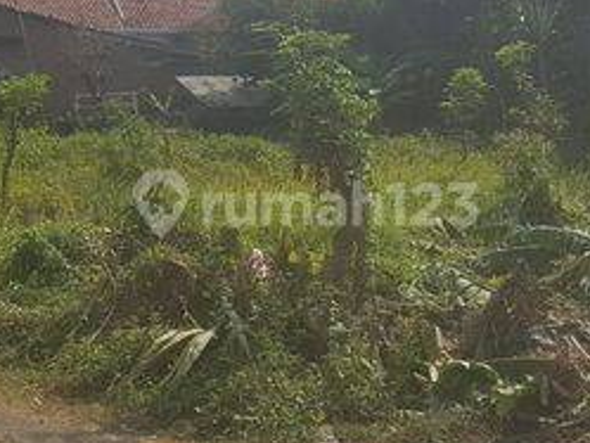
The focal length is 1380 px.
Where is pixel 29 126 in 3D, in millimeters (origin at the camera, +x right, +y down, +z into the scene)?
(-4480, -1602, 23407)

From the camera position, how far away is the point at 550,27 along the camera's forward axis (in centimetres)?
2375

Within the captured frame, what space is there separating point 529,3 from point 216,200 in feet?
43.1

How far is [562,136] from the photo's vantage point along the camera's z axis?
21687mm

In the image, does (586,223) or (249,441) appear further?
(586,223)

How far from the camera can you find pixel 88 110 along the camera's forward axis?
88.8 feet

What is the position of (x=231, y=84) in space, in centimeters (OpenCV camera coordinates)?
(-126, -271, 2731)

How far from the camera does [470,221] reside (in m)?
13.5

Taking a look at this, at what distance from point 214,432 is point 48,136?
13897 mm

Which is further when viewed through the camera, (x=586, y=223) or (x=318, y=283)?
(x=586, y=223)

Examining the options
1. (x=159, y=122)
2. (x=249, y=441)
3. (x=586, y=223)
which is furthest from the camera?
(x=159, y=122)

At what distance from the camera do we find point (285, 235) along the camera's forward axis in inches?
442

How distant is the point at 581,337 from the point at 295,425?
7.11ft

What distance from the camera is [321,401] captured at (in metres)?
9.08

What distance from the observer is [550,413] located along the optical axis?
8.64m

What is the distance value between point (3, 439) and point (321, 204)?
12.7ft

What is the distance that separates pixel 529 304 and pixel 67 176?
31.9ft

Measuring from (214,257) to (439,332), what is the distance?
198 cm

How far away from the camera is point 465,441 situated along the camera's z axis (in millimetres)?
8440

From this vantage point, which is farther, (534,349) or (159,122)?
(159,122)

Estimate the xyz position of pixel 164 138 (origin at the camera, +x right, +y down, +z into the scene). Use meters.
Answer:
(-1.75, -1.12, 18.61)

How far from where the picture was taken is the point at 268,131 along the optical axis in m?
25.4

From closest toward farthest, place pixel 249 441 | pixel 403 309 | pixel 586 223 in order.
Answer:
pixel 249 441
pixel 403 309
pixel 586 223
